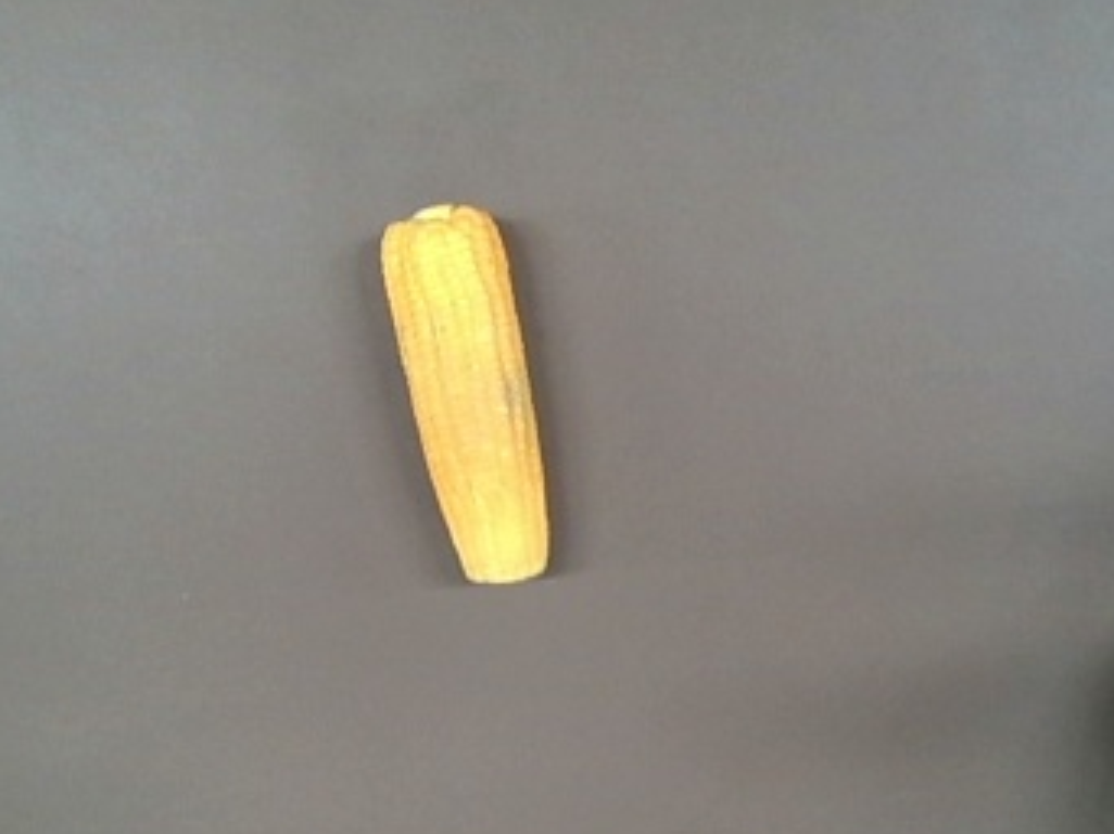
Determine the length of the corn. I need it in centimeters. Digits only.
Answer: 15.5
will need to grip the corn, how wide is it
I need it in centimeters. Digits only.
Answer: 4.9
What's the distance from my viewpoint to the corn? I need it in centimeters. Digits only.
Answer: 49.2
